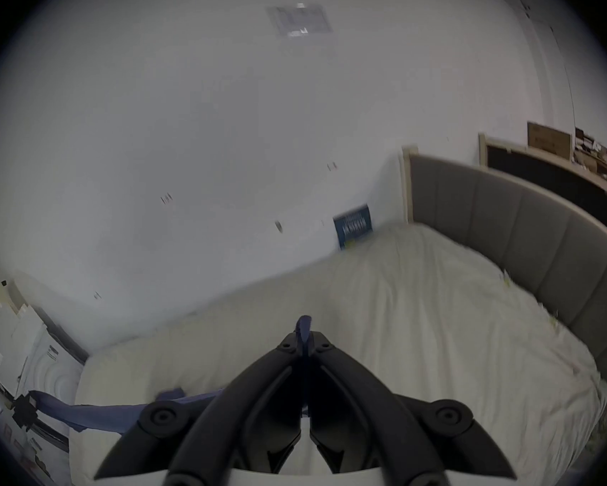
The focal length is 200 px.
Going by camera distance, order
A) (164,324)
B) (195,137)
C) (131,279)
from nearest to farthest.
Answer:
(195,137) < (131,279) < (164,324)

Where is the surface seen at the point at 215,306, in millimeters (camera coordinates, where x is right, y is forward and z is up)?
(-361, 755, -257)

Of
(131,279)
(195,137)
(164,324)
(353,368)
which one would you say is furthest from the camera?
(164,324)

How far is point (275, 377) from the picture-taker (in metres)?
0.067

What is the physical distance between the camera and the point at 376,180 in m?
0.815

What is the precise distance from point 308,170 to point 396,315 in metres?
0.567

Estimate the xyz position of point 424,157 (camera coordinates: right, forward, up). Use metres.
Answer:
(0.458, 0.641, 0.330)

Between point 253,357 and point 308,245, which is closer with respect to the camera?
point 253,357

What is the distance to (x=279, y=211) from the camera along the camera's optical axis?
29.85 inches

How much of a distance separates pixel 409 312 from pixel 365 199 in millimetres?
527

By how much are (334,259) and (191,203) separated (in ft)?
1.936

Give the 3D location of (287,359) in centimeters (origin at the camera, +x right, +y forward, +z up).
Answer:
(-0.7, 7.9, -5.1)

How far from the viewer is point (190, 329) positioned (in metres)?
0.668

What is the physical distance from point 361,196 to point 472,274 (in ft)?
1.744

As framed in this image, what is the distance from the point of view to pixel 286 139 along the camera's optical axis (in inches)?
25.57

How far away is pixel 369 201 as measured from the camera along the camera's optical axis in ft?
2.792

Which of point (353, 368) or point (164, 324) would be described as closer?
point (353, 368)

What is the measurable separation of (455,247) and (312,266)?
551 millimetres

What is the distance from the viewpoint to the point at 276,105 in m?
0.586

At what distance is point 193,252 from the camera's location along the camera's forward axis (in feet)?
2.361

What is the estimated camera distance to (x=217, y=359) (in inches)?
20.57

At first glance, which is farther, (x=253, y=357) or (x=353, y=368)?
(x=253, y=357)

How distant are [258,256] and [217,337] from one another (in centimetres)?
35.8
